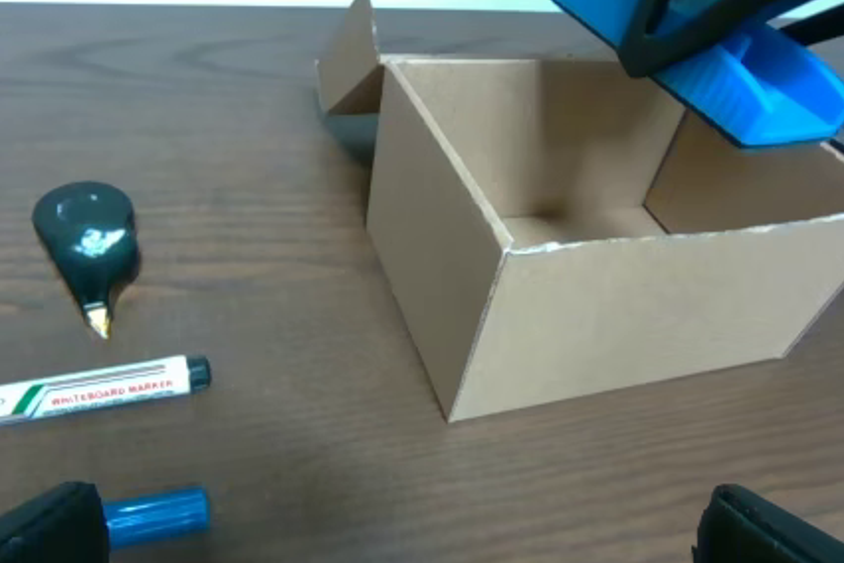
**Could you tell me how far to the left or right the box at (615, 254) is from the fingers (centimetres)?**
7.7 cm to the right

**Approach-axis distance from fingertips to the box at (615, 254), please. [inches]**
5.5 in

